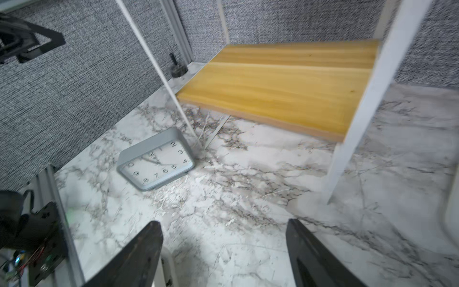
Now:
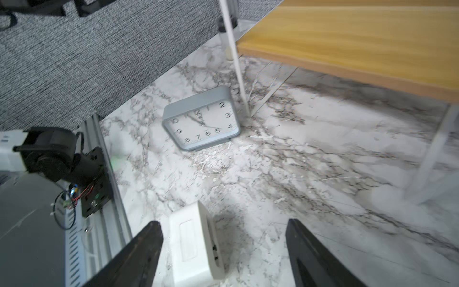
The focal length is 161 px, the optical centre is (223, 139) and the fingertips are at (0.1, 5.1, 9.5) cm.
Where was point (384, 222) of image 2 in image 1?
[307, 224]
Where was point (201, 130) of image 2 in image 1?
[158, 169]
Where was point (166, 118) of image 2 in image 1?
[121, 163]
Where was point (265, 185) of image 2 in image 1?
[217, 211]
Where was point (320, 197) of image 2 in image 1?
[261, 212]
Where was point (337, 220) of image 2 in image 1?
[274, 230]
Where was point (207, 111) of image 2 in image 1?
[160, 151]
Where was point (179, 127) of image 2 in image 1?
[135, 170]
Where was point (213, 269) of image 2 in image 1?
out of view
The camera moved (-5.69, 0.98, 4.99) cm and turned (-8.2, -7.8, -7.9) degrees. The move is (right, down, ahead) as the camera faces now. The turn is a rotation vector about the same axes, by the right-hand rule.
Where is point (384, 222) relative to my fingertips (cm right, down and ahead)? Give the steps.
In image 1: (307, 224)
Lens distortion: small
Without the rotation = (307, 224) rotated by (8.2, 7.8, 7.9) degrees = (318, 214)
Shift in x = 318 − 384 = -66 px
Pixels from centre = 318 − 223 = 95 px
Depth = (focal length × move right − pixels from centre × move ahead) / shift = (161 × (-5.69) − 95 × 4.99) / (-66) = (-916.09 − 474.05) / (-66) = -1390.14 / (-66) = 21.1 cm
Right of the camera ≈ 21.1 cm
Down from the camera ≈ 10.3 cm
Offset = (right, down, depth) − fingertips = (21.1, 10.3, 21.1) − (0.1, 5.1, 9.5) = (21.0, 5.2, 11.6) cm
Between the fingers? no
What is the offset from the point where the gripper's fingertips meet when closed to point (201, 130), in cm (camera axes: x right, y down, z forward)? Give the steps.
In image 1: (158, 169)
Lens distortion: small
Without the rotation = (158, 169) rotated by (8.2, 7.8, 7.9) degrees = (181, 138)
Shift in x = 181 − 201 = -20 px
Pixels from centre = 181 − 223 = -42 px
Depth = (focal length × move right − pixels from centre × move ahead) / shift = (161 × (-5.69) − (-42) × 4.99) / (-20) = (-916.09 − (-209.58)) / (-20) = -706.51 / (-20) = 35.3 cm
Right of the camera ≈ -5.0 cm
Down from the camera ≈ -1.8 cm
Offset = (right, down, depth) − fingertips = (-5.0, -1.8, 35.3) − (0.1, 5.1, 9.5) = (-5.1, -6.9, 25.8) cm
Between the fingers? no
